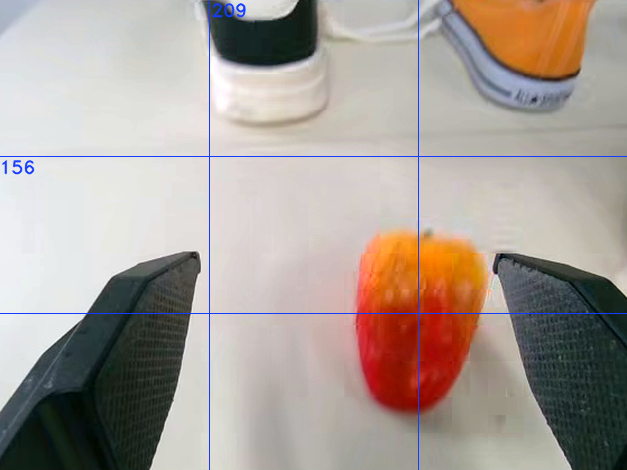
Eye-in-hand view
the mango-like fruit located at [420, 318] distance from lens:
15.5 centimetres
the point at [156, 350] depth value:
7.5 centimetres
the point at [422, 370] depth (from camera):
15.6 centimetres
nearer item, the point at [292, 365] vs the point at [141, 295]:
the point at [141, 295]
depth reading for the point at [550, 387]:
8.1 centimetres
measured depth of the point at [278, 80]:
29.9 centimetres
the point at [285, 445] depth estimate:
15.7 centimetres
